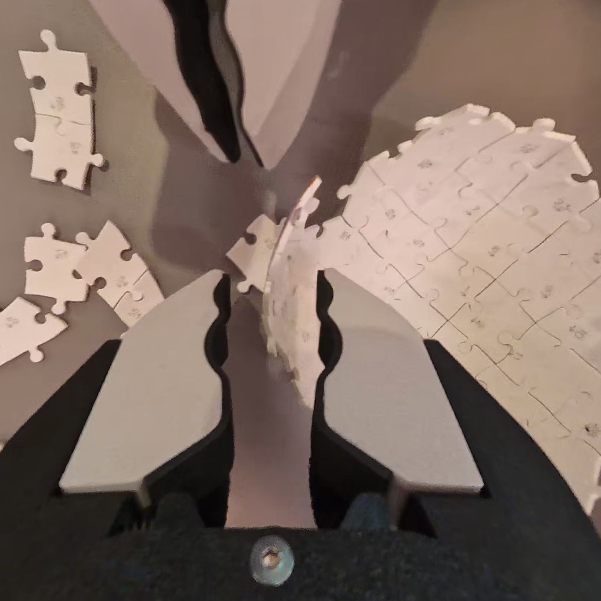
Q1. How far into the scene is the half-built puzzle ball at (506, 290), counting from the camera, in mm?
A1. 166 mm

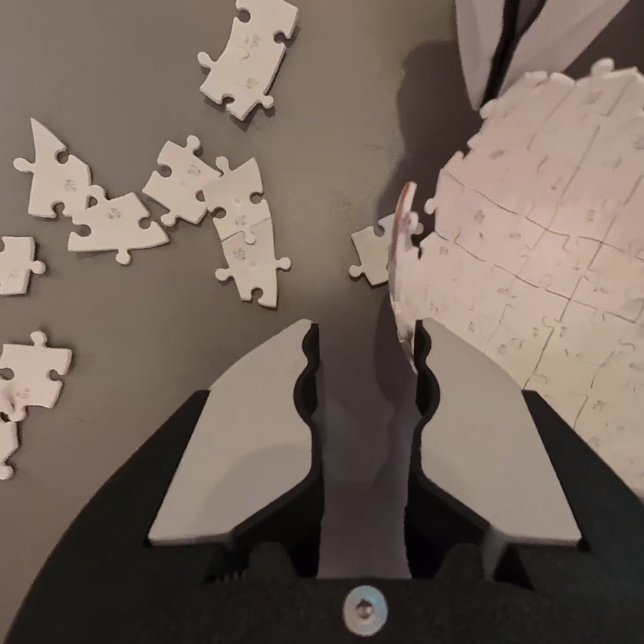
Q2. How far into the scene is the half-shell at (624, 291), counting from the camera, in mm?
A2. 139 mm

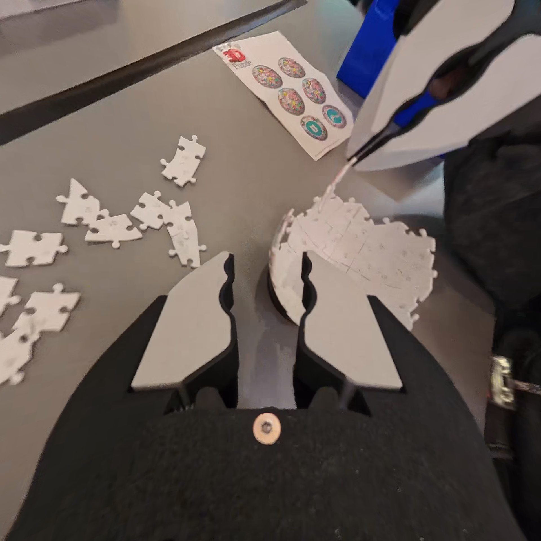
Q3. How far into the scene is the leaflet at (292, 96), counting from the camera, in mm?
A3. 343 mm

